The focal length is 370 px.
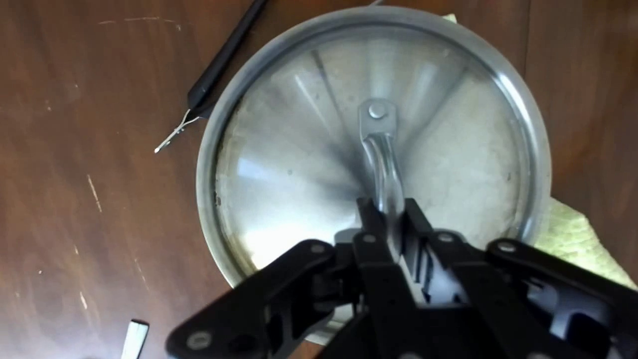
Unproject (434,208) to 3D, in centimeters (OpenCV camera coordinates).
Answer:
(5.6, 1.3, 18.0)

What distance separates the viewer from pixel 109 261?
357 millimetres

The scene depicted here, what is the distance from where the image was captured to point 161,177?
0.34 metres

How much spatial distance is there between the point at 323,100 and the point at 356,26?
0.04 metres

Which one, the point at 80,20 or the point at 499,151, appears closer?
the point at 499,151

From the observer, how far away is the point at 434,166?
179mm

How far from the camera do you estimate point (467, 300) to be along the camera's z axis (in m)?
0.09

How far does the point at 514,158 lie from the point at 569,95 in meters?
0.21

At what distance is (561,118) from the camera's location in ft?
1.11

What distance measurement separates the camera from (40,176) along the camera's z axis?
1.084ft

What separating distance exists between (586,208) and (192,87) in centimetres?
39.3

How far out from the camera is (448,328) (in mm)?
88

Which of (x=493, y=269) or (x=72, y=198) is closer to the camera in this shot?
(x=493, y=269)

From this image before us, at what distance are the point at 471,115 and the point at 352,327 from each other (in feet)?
0.42

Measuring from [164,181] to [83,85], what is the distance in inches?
4.03

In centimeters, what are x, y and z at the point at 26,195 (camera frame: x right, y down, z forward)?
(-26.8, 1.3, 33.5)

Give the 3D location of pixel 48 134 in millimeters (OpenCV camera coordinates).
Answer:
(-237, -41, 320)

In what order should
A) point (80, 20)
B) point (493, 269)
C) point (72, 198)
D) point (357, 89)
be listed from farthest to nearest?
point (72, 198) → point (80, 20) → point (357, 89) → point (493, 269)

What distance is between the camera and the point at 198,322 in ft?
0.29

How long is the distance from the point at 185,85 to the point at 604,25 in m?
0.36

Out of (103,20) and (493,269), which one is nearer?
(493,269)

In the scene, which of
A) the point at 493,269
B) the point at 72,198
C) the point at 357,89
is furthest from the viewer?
the point at 72,198

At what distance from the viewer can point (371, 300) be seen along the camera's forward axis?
89 mm
